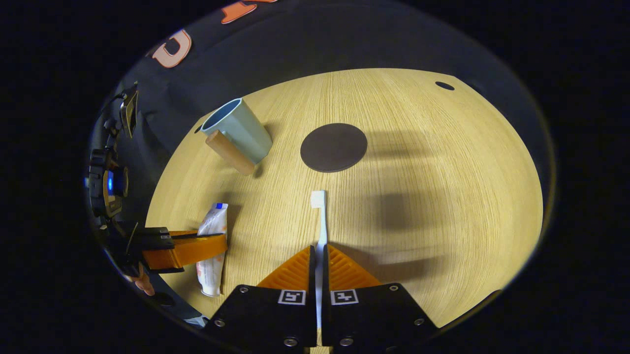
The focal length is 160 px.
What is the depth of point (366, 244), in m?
0.133
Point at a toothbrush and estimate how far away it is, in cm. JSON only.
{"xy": [318, 194], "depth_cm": 17.0}
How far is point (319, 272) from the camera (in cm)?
11.3
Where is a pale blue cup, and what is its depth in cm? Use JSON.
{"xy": [233, 119], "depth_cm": 15.1}
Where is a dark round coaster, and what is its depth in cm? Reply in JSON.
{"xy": [333, 148], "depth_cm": 19.7}
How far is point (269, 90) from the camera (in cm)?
40.2
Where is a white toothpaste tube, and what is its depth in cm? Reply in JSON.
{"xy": [215, 220], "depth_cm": 15.1}
